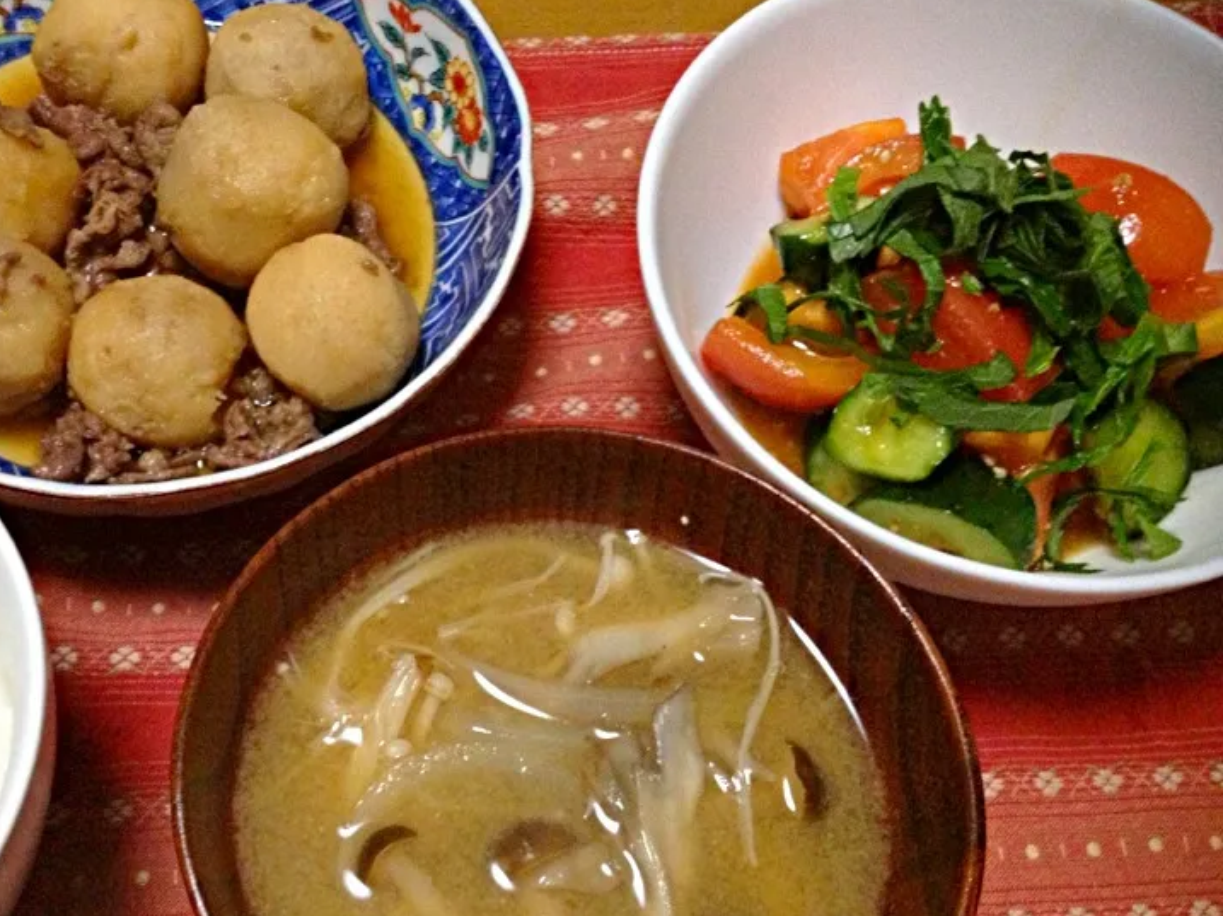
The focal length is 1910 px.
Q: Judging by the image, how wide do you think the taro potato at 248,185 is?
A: 1.3 inches
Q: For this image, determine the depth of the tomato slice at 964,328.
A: 13.1 inches
